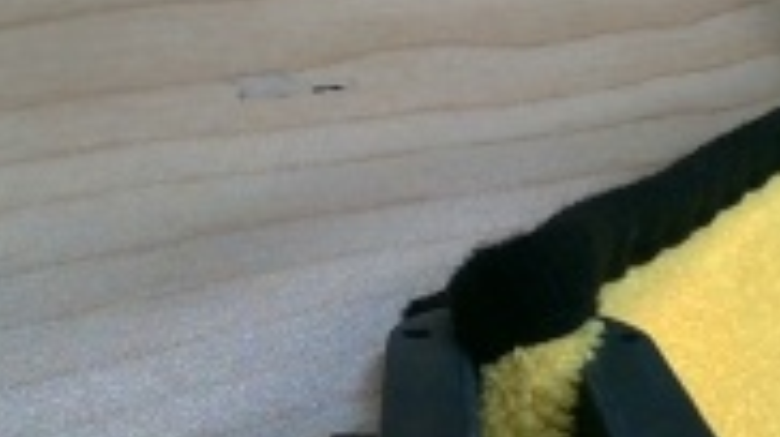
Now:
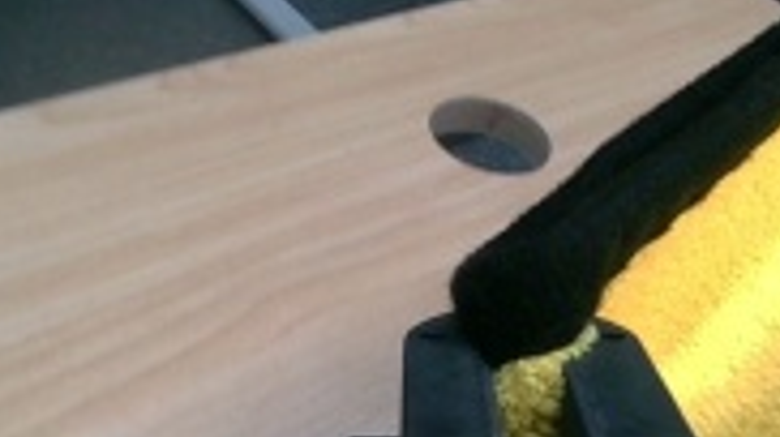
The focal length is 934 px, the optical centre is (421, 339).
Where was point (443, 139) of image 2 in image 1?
out of view
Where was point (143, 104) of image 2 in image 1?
out of view
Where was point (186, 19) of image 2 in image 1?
out of view
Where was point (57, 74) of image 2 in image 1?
out of view
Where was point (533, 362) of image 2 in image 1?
moved
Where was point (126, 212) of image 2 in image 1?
out of view
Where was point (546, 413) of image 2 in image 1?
moved
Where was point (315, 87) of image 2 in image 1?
out of view
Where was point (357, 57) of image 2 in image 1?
out of view
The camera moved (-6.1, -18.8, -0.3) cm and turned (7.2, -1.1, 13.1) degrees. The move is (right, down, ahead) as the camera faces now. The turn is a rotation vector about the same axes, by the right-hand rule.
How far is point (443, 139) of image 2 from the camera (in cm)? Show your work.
In image 1: out of view, so can't triangulate
Depth by eye ≈ 35.9 cm
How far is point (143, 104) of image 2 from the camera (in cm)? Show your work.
In image 1: out of view, so can't triangulate
Depth by eye ≈ 33.3 cm
